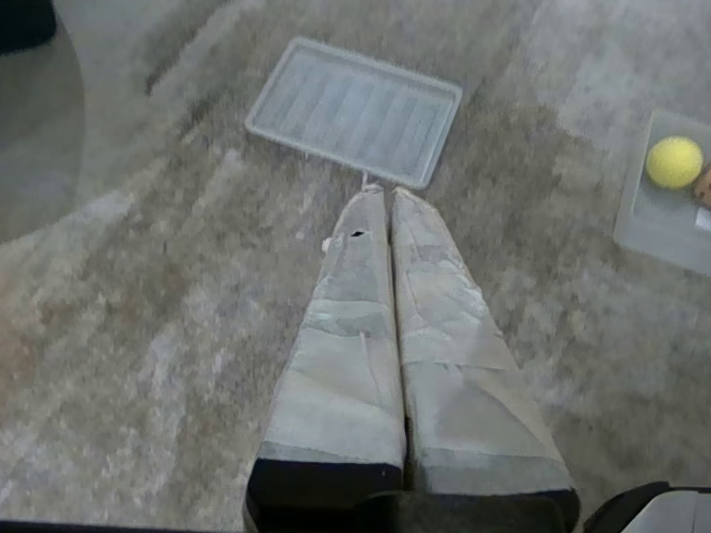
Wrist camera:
In this image, the depth of the lid is roughly 858 mm.
Measured end to end, the lid is approximately 273 mm.
